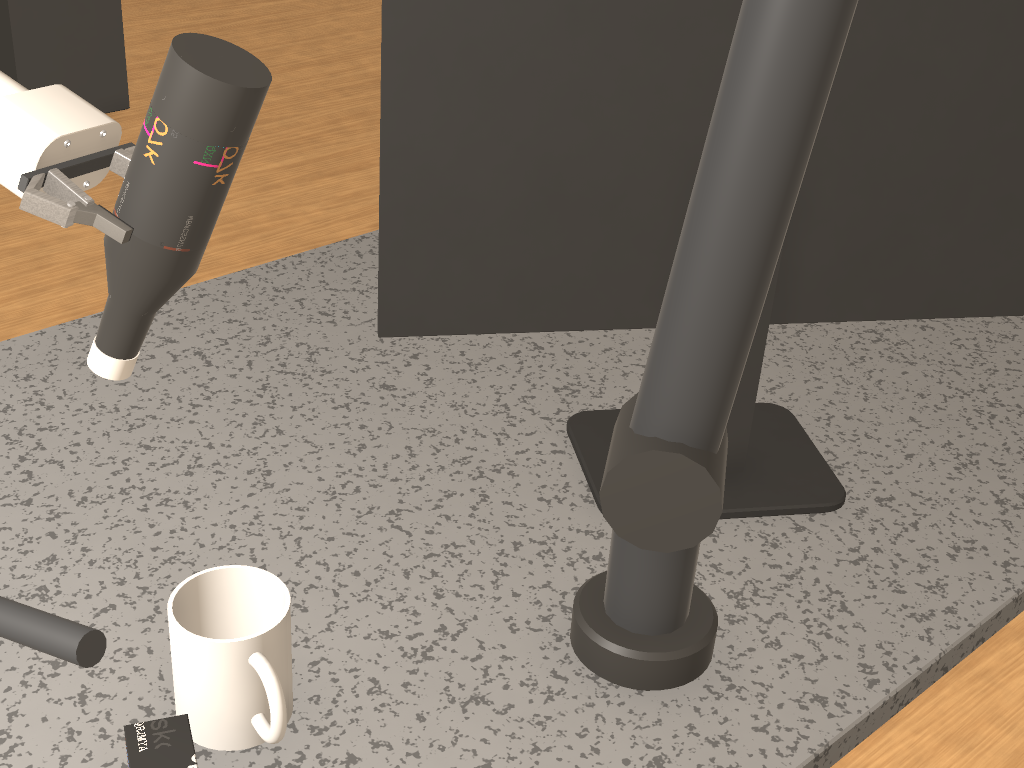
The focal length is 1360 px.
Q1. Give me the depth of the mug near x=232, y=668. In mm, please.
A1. Approx. 849mm

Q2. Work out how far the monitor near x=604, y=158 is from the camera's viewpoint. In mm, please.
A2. Approx. 1043mm

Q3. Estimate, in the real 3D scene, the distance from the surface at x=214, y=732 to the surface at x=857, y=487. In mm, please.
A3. Approx. 605mm

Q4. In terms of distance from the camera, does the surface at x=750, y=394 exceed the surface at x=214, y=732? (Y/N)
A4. Y

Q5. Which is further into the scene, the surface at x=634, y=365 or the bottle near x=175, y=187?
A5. The surface at x=634, y=365

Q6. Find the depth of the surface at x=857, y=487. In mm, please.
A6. Approx. 1197mm

